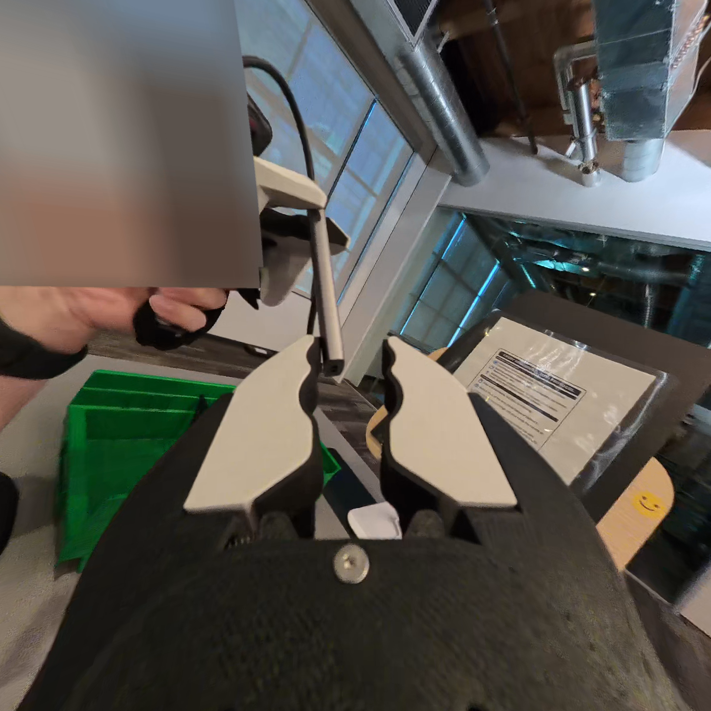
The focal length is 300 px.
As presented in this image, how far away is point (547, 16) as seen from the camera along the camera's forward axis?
7.036 ft

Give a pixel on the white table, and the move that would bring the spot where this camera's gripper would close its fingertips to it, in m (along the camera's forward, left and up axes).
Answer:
(30, 415), offset (0.246, 0.424, -0.086)

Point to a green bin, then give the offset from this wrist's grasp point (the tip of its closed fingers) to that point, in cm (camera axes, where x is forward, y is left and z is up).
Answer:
(127, 423), offset (27.5, 32.0, -10.2)

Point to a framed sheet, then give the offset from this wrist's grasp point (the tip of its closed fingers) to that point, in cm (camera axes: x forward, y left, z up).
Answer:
[538, 404], offset (26.6, -25.4, -7.4)

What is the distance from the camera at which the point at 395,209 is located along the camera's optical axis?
11.596 ft

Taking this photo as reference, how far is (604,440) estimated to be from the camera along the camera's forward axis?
0.357 m

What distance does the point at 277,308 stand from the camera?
3.221 m

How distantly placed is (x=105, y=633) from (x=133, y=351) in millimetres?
2517

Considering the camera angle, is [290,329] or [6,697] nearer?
[6,697]

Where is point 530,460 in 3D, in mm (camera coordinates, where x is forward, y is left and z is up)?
(72, -43, -26)

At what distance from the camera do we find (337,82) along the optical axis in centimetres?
263.5

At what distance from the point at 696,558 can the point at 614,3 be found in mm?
4217

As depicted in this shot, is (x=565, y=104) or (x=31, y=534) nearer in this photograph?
(x=31, y=534)

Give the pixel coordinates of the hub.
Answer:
(327, 300)

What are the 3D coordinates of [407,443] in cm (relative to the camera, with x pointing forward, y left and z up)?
(7.7, -1.3, -2.3)

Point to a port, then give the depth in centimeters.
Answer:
(333, 368), 13.8 centimeters

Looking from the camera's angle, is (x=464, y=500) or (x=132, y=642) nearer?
(x=132, y=642)

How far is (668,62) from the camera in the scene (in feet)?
4.756

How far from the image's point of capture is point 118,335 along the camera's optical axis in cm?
216.0

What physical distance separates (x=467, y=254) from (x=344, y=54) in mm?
3162

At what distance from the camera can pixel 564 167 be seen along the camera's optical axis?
261.7 cm

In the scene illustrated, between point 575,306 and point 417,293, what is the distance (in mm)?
4228
